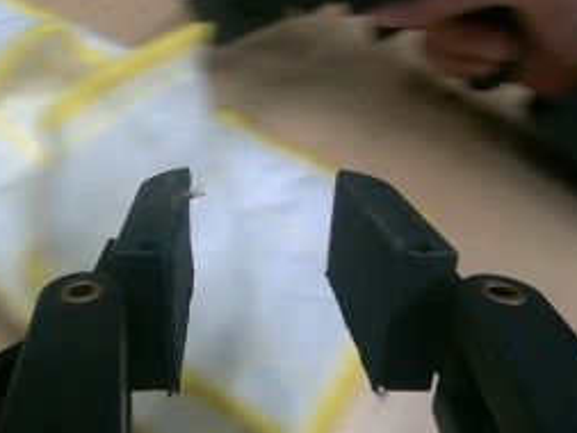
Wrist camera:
* **larger camera distance the surface at (281, 240) or the surface at (58, 327):** surface at (281, 240)
* **the surface at (375, 71) vs the surface at (74, 208) nearer camera:** surface at (74, 208)
* **proximity winner the surface at (498, 327) vs the surface at (254, 117):** surface at (498, 327)
* **camera depth of the surface at (124, 14) (inches):** 9.6
